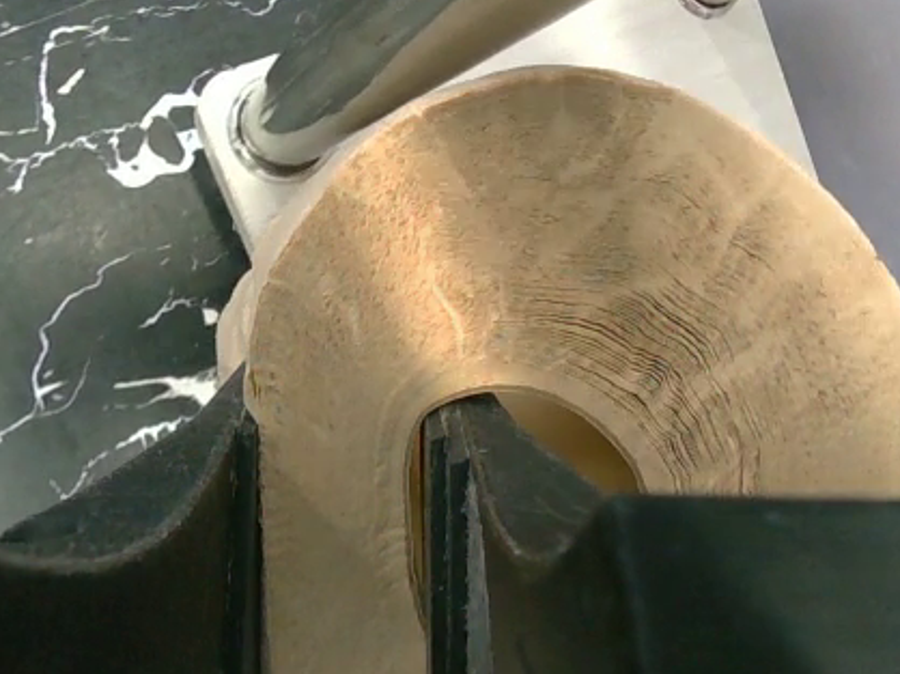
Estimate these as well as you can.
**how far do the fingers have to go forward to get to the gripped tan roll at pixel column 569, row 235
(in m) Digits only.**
0.009

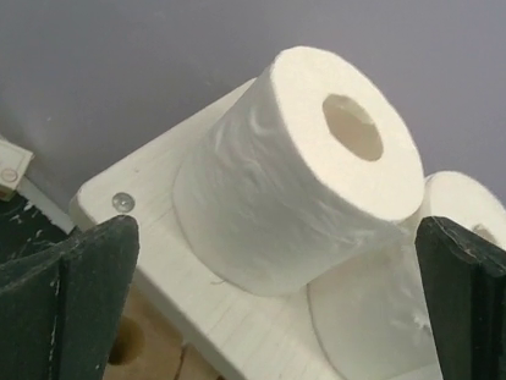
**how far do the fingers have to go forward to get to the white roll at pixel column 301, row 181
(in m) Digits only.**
0.051

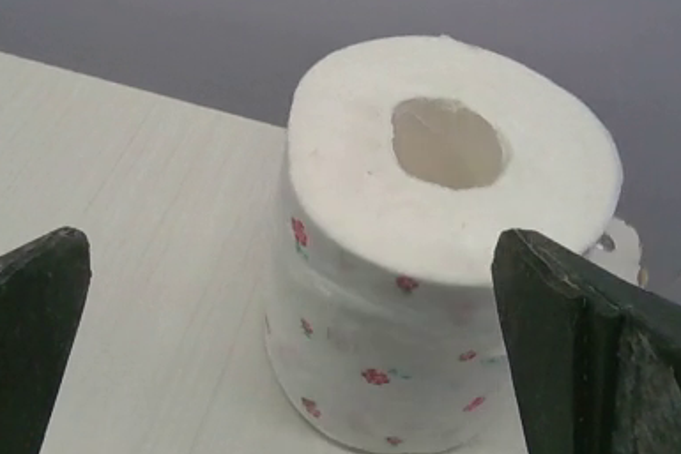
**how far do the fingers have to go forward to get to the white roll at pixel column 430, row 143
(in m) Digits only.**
0.068

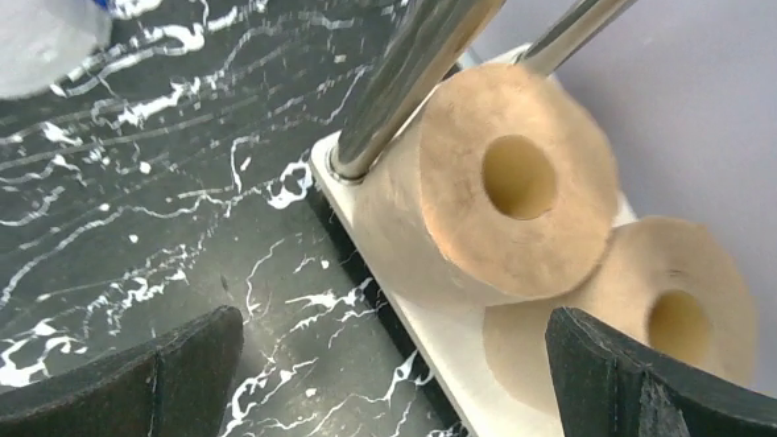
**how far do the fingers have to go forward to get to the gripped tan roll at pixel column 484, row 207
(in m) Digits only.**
0.083

